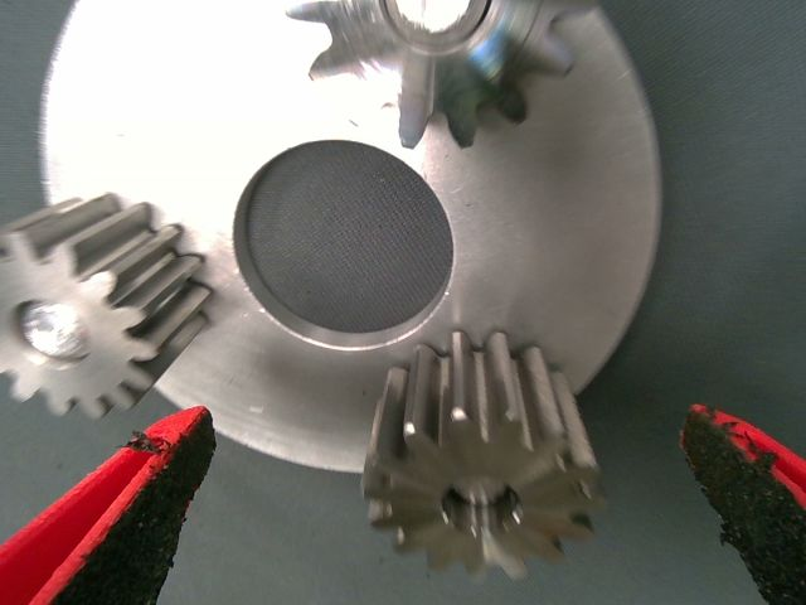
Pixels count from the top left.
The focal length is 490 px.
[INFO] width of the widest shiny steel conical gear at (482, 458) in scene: 4.7 cm.
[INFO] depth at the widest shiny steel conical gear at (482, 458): 9.5 cm.
